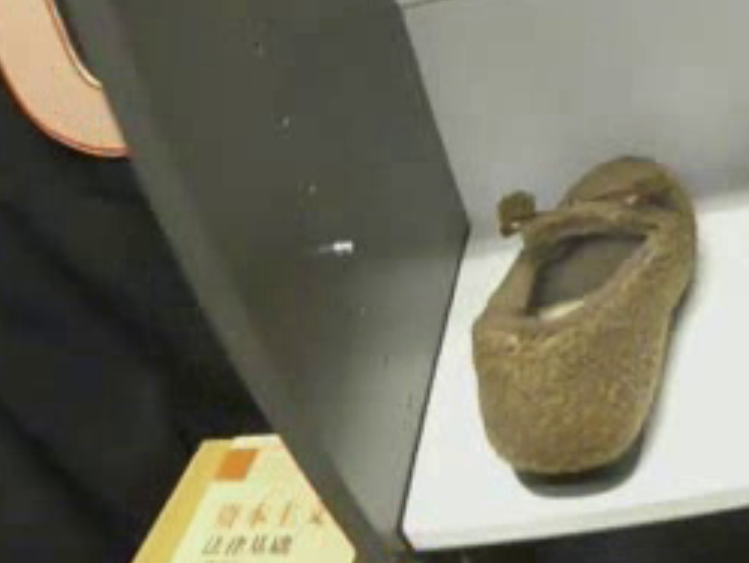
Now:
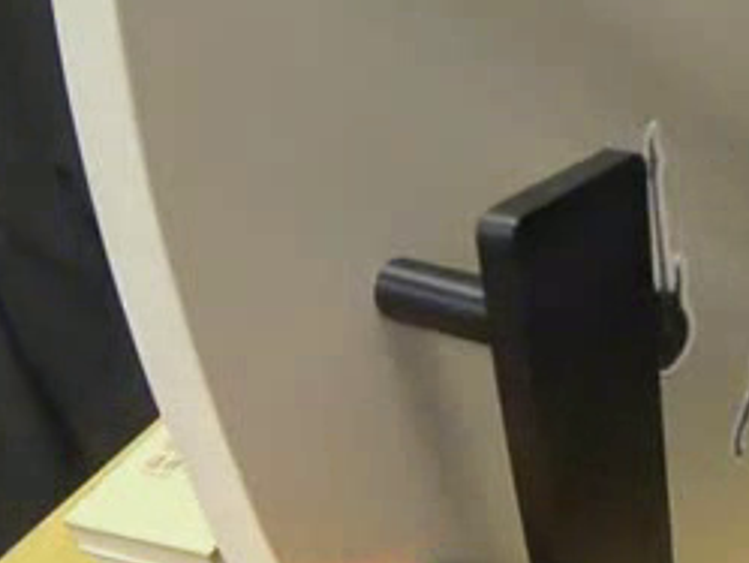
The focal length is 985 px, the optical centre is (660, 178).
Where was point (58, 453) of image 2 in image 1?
[90, 522]
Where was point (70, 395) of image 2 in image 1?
[82, 459]
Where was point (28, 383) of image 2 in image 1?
[33, 456]
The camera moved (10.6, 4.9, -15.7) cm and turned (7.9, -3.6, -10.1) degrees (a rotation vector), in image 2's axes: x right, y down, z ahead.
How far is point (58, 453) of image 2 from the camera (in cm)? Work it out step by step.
Same point in image 1: (90, 522)
Lens distortion: too large to triangulate
Estimated depth: about 101.9 cm
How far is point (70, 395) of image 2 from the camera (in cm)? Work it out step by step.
Same point in image 1: (82, 459)
Lens distortion: too large to triangulate
Estimated depth: about 103.1 cm
